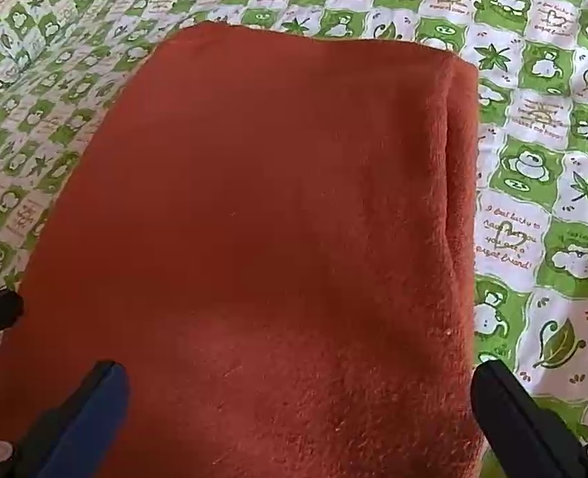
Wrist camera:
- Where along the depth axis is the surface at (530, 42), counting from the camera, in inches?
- 9.4 in.
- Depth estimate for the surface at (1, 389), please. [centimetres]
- 16.7 cm.
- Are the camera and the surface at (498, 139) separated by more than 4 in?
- Yes.
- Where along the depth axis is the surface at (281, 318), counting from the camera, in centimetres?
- 14.8 cm.
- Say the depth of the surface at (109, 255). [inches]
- 7.2 in.
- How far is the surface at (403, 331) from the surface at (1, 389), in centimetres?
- 19.4 cm.
